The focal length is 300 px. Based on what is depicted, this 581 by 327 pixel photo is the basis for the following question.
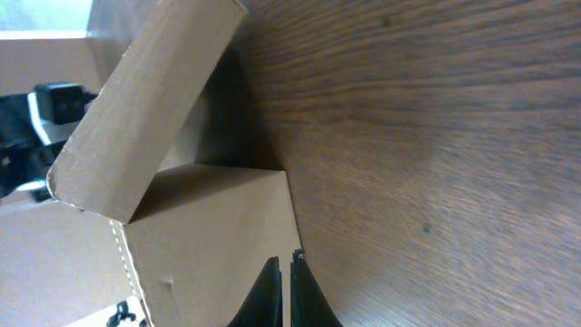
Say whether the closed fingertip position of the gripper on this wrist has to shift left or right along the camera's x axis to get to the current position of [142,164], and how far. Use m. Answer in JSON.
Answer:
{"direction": "left", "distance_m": 0.069}

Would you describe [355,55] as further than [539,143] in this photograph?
Yes

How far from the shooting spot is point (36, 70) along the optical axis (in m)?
0.791

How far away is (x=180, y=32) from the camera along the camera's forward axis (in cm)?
14.1

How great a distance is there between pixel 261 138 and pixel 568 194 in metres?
0.164

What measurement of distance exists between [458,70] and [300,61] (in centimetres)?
8.3

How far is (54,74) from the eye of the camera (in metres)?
0.813

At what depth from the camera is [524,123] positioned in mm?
88

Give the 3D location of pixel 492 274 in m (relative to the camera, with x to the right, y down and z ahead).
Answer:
(0.075, 0.041, 0.107)

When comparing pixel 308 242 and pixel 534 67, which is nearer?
pixel 534 67

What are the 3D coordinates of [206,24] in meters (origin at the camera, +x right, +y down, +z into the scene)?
(-0.041, -0.070, 0.148)

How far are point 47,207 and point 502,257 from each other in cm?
99.6

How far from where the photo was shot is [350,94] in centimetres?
13.7

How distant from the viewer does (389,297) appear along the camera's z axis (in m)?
0.152

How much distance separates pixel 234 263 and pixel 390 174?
0.106 meters

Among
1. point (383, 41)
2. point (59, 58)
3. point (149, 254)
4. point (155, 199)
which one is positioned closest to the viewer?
point (383, 41)

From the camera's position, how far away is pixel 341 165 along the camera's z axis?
0.155 metres

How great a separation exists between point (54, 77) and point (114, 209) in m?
0.922

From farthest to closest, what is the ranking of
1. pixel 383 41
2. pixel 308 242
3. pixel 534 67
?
pixel 308 242, pixel 383 41, pixel 534 67

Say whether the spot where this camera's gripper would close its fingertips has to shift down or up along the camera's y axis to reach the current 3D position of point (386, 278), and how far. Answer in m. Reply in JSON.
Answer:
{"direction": "down", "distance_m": 0.025}

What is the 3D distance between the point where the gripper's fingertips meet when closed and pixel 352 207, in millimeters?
72

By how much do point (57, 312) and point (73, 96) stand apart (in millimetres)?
802

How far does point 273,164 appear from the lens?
20.9cm

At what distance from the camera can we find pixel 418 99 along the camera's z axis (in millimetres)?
112

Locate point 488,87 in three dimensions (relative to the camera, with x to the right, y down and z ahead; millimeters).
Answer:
(64, -24, 92)

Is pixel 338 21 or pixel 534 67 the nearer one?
pixel 534 67

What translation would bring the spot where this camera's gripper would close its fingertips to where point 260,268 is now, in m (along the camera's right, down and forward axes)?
(-0.017, 0.033, 0.093)
